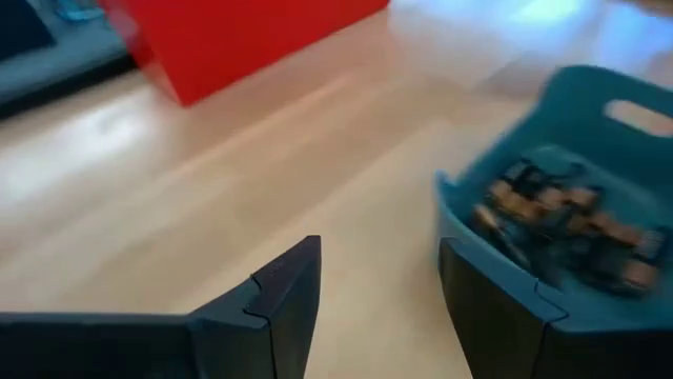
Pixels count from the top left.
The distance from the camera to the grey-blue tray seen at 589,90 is 0.200 metres.
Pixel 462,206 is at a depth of 0.190 metres.
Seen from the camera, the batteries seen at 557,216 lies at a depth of 0.184 metres.
